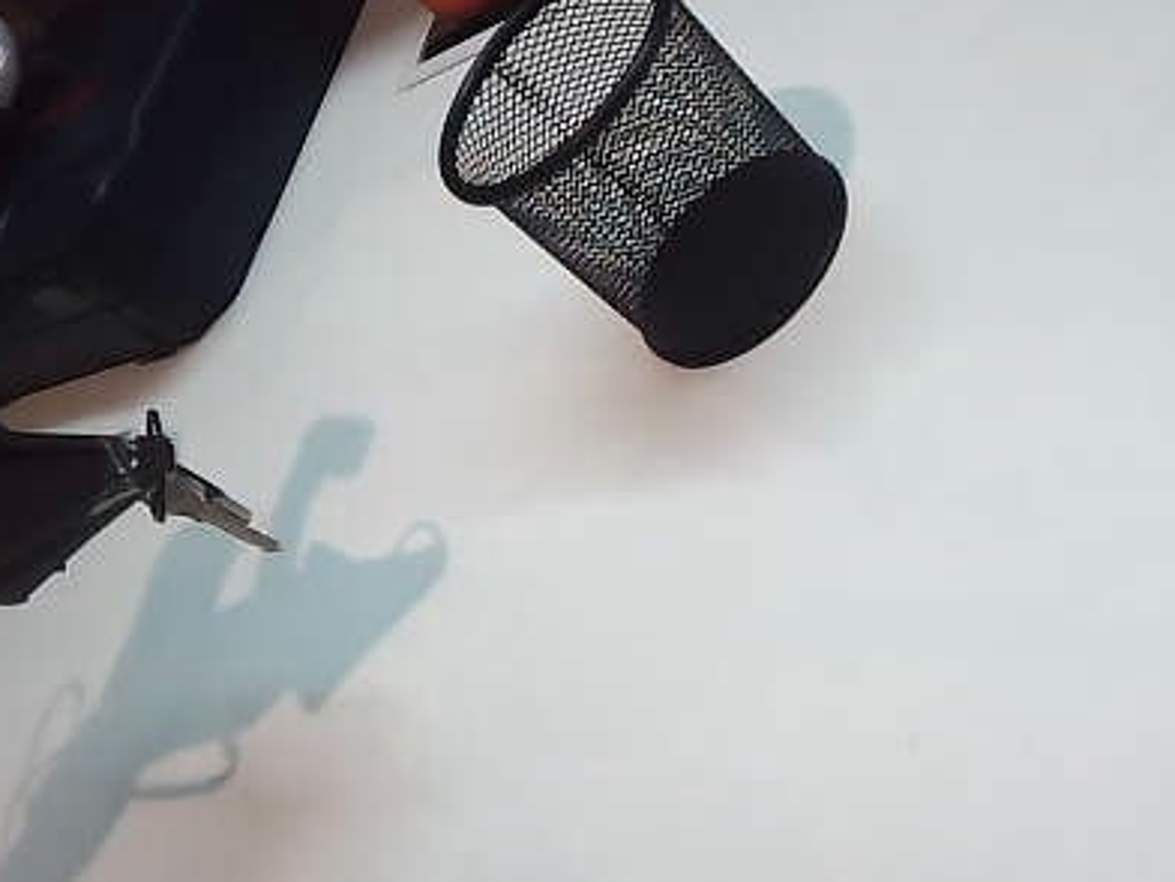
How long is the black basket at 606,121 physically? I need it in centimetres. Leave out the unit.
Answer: 12.8
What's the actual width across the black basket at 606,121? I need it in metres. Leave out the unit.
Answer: 0.078
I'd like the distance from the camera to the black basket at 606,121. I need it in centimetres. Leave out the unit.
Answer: 37.3
